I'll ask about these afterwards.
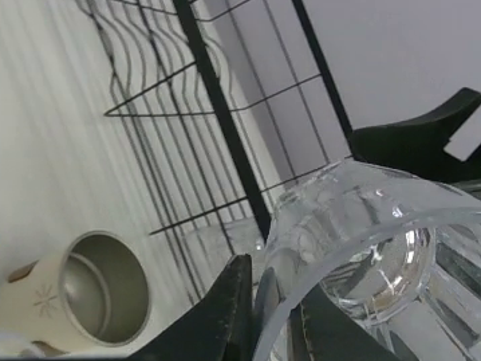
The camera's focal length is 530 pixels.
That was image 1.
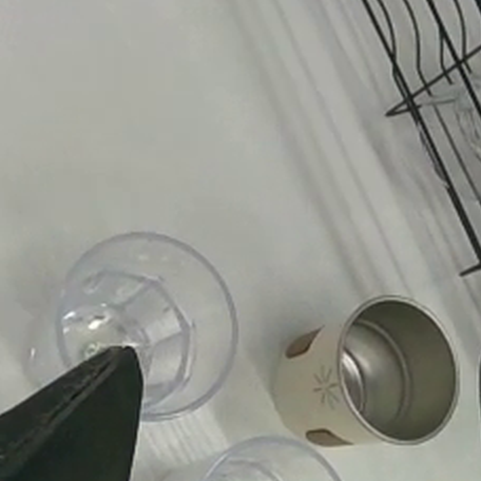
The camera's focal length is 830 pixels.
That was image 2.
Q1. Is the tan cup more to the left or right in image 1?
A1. Left.

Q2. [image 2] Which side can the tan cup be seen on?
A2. Right.

